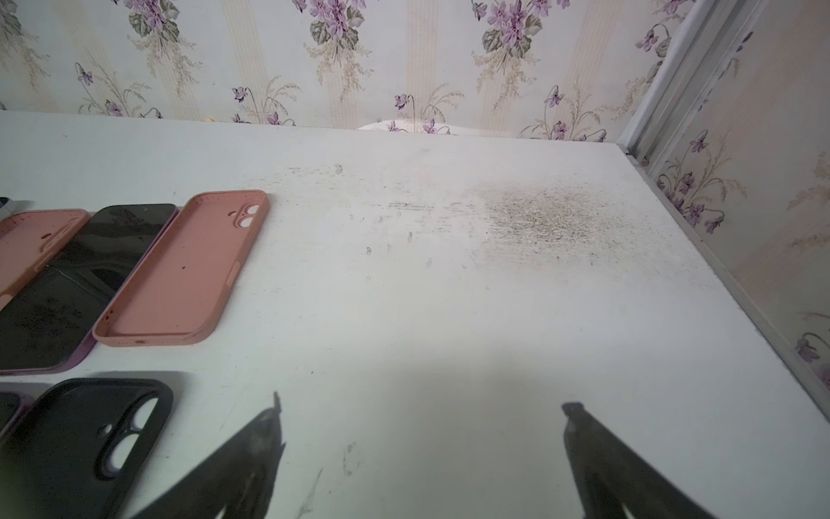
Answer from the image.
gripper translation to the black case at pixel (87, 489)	Left: 162 millimetres; down: 70 millimetres; forward: 16 millimetres.
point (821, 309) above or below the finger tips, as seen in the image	Above.
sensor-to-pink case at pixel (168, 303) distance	215 millimetres.
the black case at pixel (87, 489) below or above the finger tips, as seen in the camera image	Below.
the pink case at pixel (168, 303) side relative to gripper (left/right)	Left.
